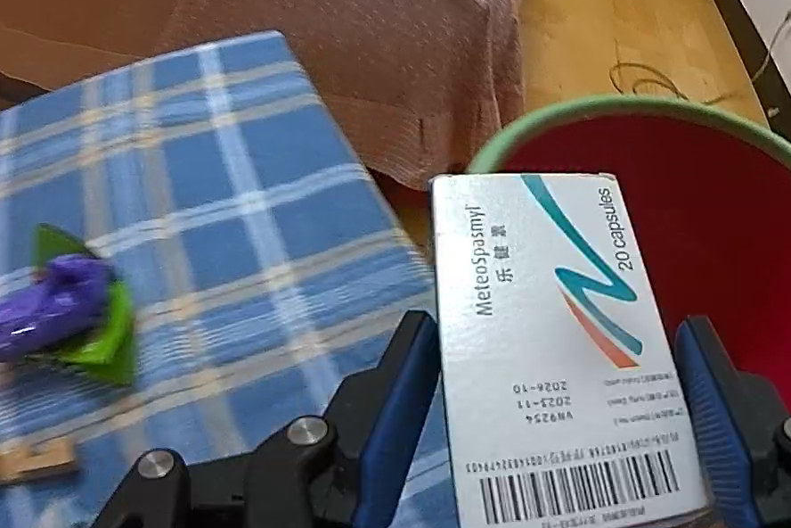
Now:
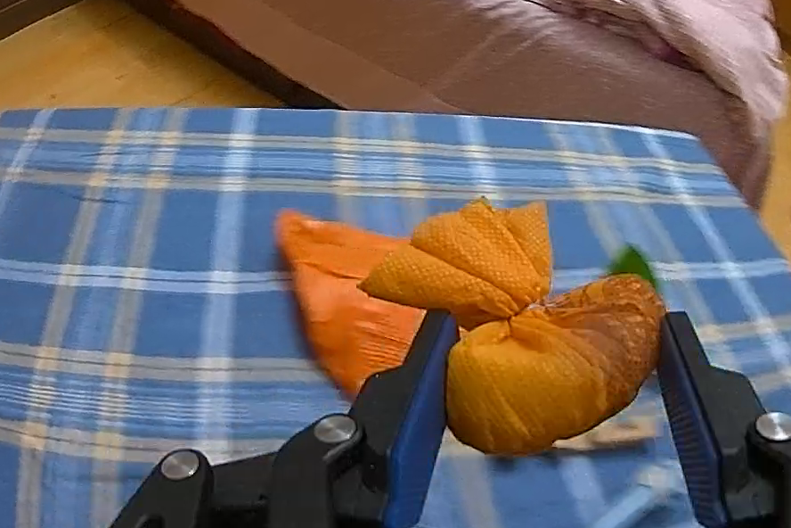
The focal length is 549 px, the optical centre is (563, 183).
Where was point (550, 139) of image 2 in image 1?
[79, 101]
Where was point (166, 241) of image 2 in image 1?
out of view
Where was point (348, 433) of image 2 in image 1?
on the gripper
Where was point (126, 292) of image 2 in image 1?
out of view
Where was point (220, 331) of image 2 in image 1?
out of view
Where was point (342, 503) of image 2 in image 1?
on the gripper
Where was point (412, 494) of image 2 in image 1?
on the gripper
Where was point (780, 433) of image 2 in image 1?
on the gripper
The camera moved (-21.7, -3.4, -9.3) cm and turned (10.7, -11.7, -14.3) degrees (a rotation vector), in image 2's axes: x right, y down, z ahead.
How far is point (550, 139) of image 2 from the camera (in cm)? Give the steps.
Match in image 1: (79, 101)
Lens distortion: too large to triangulate
Estimated depth ≈ 39.2 cm
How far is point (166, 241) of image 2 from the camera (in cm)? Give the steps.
Match in image 1: out of view, so can't triangulate
Estimated depth ≈ 21.9 cm
